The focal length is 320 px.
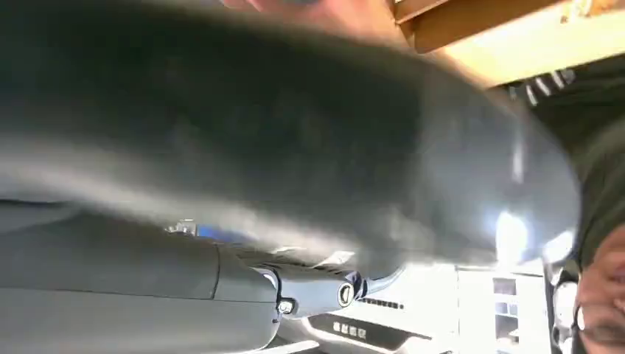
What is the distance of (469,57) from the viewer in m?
0.476

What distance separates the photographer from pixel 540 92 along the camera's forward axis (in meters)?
0.744

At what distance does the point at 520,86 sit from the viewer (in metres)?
0.788
